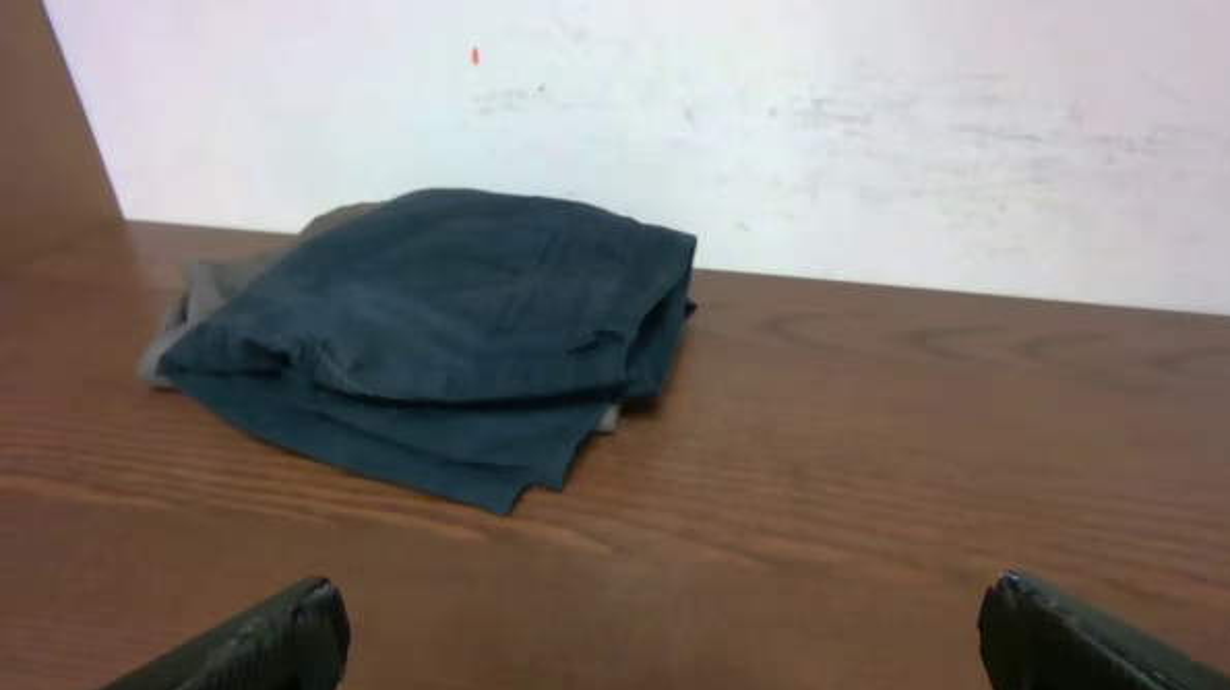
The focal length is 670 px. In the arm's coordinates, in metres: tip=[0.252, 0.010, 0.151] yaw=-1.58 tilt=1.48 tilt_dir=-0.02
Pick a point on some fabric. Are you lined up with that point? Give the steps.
Fabric: at (424, 354)
Going straight down, the gripper lands: below the picture
Gap right in the picture ≈ -0.126 m
Gap up in the picture ≈ 0.267 m
Picture right, in the arm's axes = (cos(yaw), sin(yaw)) = (cos(-1.58), sin(-1.58)) = (-0.009, -1.000)
Picture up, in the arm's axes = (-sin(yaw), cos(yaw)) = (1.000, -0.009)
Move = gap right × picture right + gap up × picture up = -0.126 × (-0.009, -1.000) + 0.267 × (1.000, -0.009) = (0.268, 0.124) m
Target = tip + move = (0.252, 0.010) + (0.268, 0.124) = (0.520, 0.134) m
Length of the move = √(0.268² + 0.124²) = 0.295 m
Lined up (within 0.02 m)? 0.295 ≥ 0.02, so no
